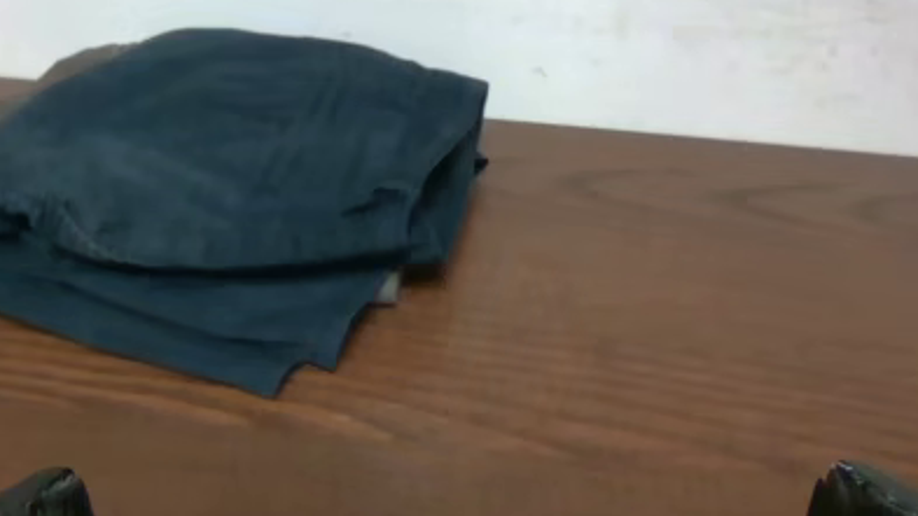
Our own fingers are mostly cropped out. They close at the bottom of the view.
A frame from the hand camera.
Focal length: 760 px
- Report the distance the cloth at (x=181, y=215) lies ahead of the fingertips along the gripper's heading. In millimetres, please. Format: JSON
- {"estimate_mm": 257}
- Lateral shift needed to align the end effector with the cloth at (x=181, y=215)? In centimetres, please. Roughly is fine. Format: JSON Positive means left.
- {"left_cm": 13}
